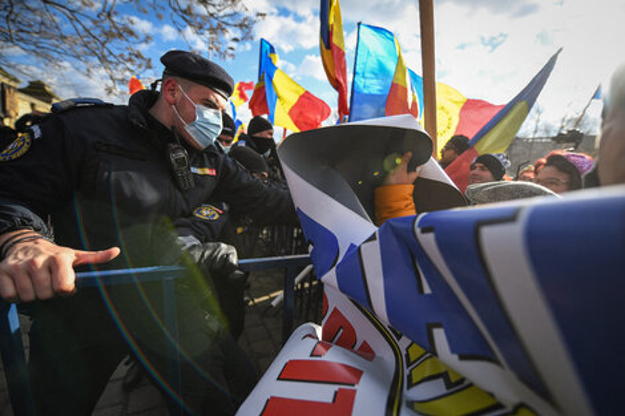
Of the knit hat at (504, 192) and the romanian flag at (500, 126), the lower depth value goes to the knit hat.
In camera coordinates, the black glove at (216, 258) has a depth of 0.707 m.
